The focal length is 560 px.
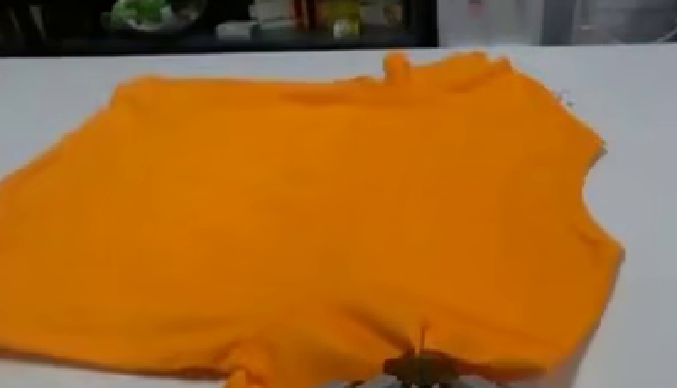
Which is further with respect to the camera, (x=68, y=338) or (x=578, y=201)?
(x=578, y=201)

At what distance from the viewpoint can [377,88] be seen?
0.627 metres

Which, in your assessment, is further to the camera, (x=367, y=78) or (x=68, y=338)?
(x=367, y=78)

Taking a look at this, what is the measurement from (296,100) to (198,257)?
0.870ft

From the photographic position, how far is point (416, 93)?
0.610 meters

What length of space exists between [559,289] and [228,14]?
203.1 cm

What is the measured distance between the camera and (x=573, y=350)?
0.975ft

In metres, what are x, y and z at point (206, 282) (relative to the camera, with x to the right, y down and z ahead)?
(-0.091, 0.063, 0.397)

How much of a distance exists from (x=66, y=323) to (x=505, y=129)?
39.6 cm

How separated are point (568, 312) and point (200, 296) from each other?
0.240 meters

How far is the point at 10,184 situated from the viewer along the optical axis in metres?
0.552

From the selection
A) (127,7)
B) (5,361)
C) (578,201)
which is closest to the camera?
(5,361)

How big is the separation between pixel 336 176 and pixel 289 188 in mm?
42

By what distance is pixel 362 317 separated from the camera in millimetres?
329

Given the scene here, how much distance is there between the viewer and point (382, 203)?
1.479 feet

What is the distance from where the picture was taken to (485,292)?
1.131 feet

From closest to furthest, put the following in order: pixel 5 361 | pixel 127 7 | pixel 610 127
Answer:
pixel 5 361, pixel 610 127, pixel 127 7

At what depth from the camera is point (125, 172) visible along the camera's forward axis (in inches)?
21.73

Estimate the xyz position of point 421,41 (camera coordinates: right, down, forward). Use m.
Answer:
(0.264, -0.477, 1.781)

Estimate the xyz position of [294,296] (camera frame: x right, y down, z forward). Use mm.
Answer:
(-28, 67, 368)

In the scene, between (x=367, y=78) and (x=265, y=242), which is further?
(x=367, y=78)

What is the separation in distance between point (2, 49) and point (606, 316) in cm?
247.2

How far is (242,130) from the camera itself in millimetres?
595
